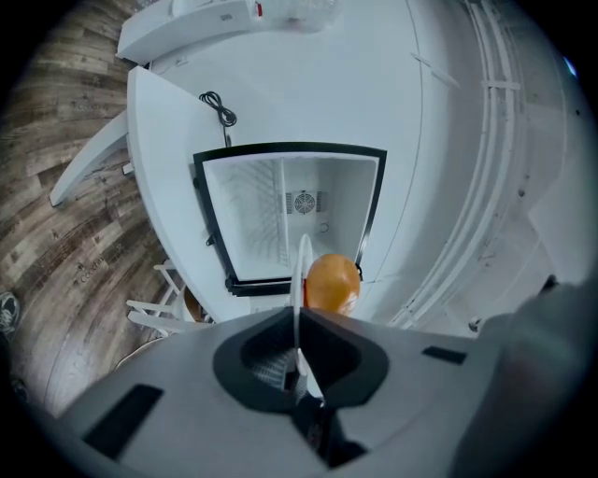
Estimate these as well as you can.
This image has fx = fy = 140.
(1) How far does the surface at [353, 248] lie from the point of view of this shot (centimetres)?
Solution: Roughly 47.3 centimeters.
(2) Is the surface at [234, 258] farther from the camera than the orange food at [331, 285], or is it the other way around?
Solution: The surface at [234, 258], it's more distant.
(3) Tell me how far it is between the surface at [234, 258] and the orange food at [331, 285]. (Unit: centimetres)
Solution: Roughly 36.7 centimeters in a straight line.
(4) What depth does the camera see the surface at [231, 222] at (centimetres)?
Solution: Roughly 41.8 centimeters from the viewpoint.
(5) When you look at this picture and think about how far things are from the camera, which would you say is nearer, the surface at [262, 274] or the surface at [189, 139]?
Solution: The surface at [189, 139], it seems.
